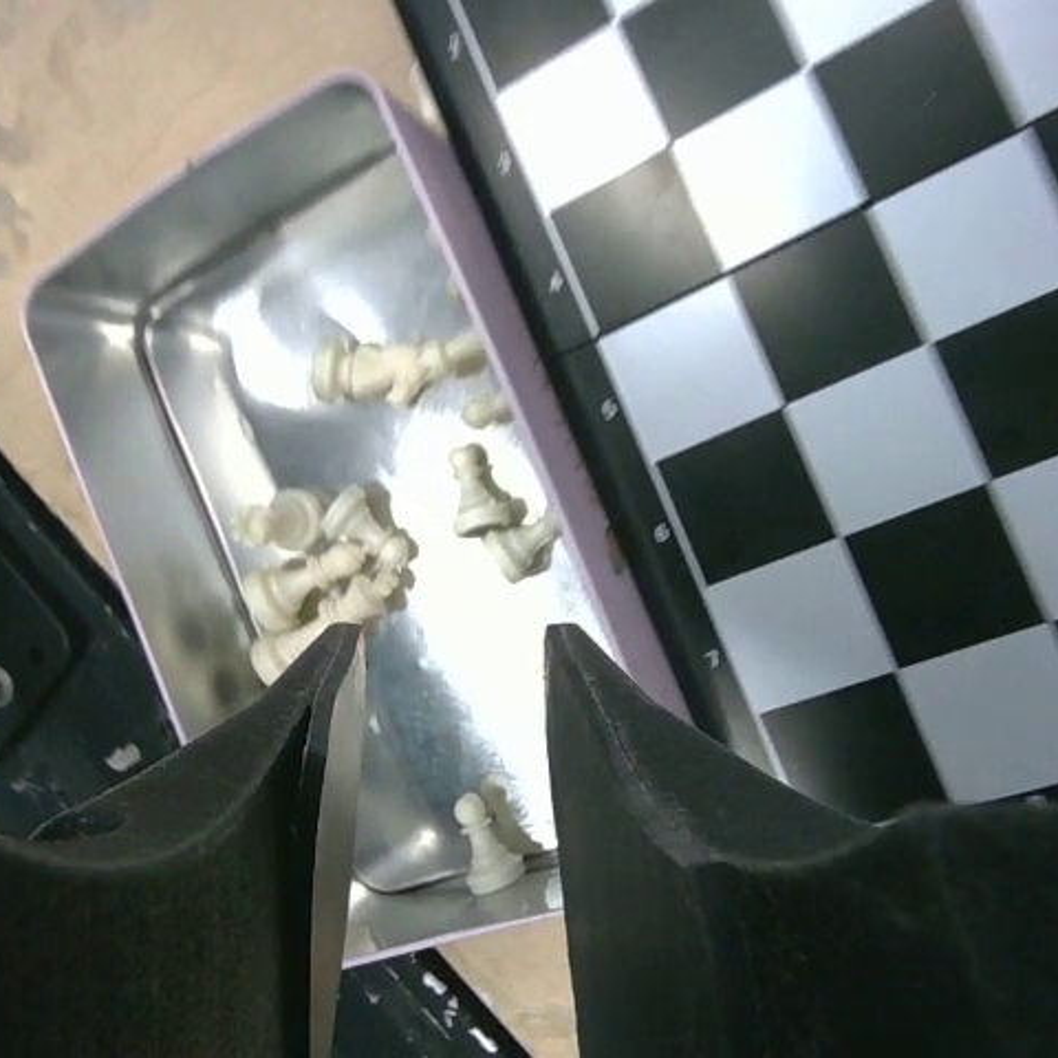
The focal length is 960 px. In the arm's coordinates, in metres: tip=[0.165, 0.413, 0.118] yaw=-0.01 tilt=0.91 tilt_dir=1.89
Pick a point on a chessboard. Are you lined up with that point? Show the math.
Chessboard: at (942, 247)
Where the gripper would land if it went straight down: (599, 587)
Error right in the picture ≈ 0.073 m
Error up in the picture ≈ 0.074 m
Picture right, in the arm's axes = (cos(yaw), sin(yaw)) = (cos(-0.01), sin(-0.01)) = (1.000, -0.010)
Picture up, in the arm's axes = (-sin(yaw), cos(yaw)) = (0.010, 1.000)
Move = error right · picture right + error up · picture up = 0.073 · (1.000, -0.010) + 0.074 · (0.010, 1.000) = (0.074, 0.073) m
Goal = tip + move = (0.165, 0.413) + (0.074, 0.073) = (0.239, 0.486) m
Length of the move = √(0.074² + 0.073²) = 0.104 m
Lined up (within 0.02 m)? 0.104 ≥ 0.02, so no
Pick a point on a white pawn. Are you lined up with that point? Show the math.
White pawn: at (278, 585)
Where the gripper would land if it went straight down: (599, 587)
Error right in the picture ≈ -0.090 m
Error up in the picture ≈ -0.003 m
Picture right, in the arm's axes = (cos(yaw), sin(yaw)) = (cos(-0.01), sin(-0.01)) = (1.000, -0.010)
Picture up, in the arm's axes = (-sin(yaw), cos(yaw)) = (0.010, 1.000)
Move = error right · picture right + error up · picture up = -0.090 · (1.000, -0.010) + (-0.003) · (0.010, 1.000) = (-0.090, -0.002) m
Goal = tip + move = (0.165, 0.413) + (-0.090, -0.002) = (0.075, 0.411) m
Length of the move = √((-0.090)² + (-0.002)²) = 0.090 m
Lined up (within 0.02 m)? 0.090 ≥ 0.02, so no
